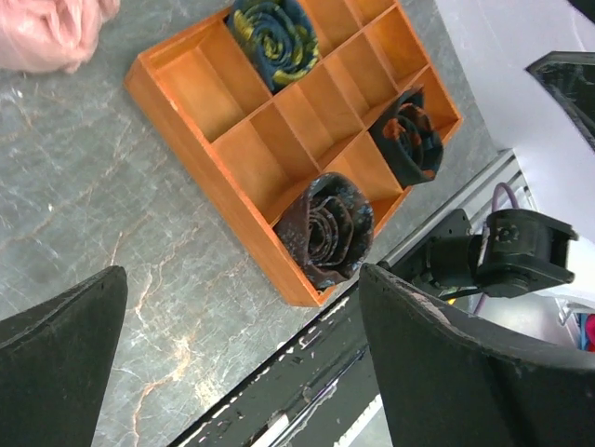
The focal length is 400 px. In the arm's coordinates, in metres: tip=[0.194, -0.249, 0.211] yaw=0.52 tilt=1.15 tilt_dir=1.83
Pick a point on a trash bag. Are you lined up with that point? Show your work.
Trash bag: pixel (35, 34)
Where the gripper would land, going straight down: (116, 290)
Offset right in the picture: about -0.076 m
Offset up in the picture: about 0.160 m
Picture right, in the arm's axes = (cos(yaw), sin(yaw)) = (cos(0.52), sin(0.52)) = (0.868, 0.497)
Picture up, in the arm's axes = (-sin(yaw), cos(yaw)) = (-0.497, 0.868)
Move = offset right * picture right + offset up * picture up = -0.076 * (0.868, 0.497) + 0.160 * (-0.497, 0.868) = (-0.145, 0.101) m
Target = tip + move = (0.194, -0.249) + (-0.145, 0.101) = (0.049, -0.148) m
Length of the move = sqrt((-0.145)^2 + 0.101^2) = 0.177 m
Lined up (within 0.02 m)? 0.177 >= 0.02, so no
